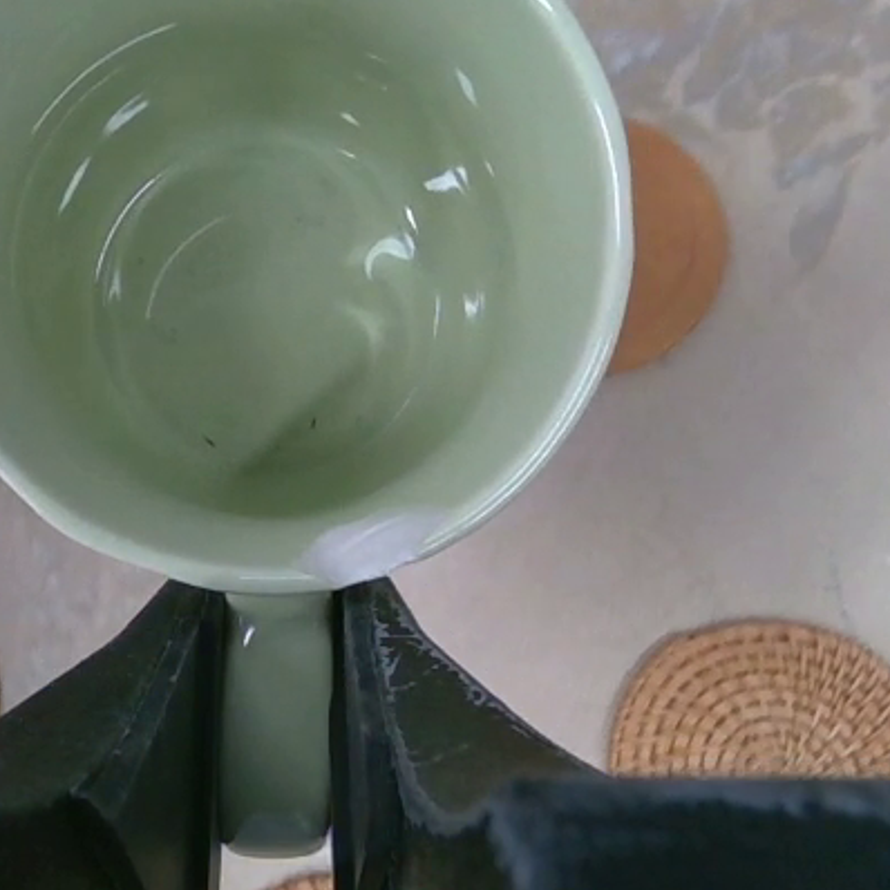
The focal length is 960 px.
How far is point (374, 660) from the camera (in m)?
0.098
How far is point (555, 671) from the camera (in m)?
0.316
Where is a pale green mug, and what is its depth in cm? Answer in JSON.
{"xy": [262, 235], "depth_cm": 15.2}
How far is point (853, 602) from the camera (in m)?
0.300
